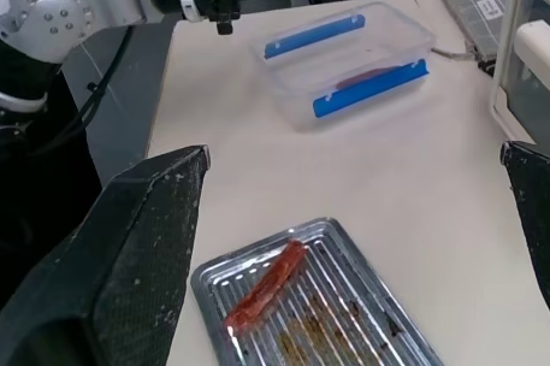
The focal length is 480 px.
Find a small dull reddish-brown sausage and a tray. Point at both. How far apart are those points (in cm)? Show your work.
Small dull reddish-brown sausage: at (248, 312), depth ~ 36.3 cm
Tray: at (336, 346), depth ~ 35.5 cm
Offset across the image ~ 7.1 cm
Depth offset = 36.3 - 35.5 = 0.8 cm
Distance = sqrt(offset across the image**2 + depth offset**2) = sqrt(7.1**2 + 0.8**2) = 7.1 cm
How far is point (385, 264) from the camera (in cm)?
41.7
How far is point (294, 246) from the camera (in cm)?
41.3
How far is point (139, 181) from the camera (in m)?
0.075
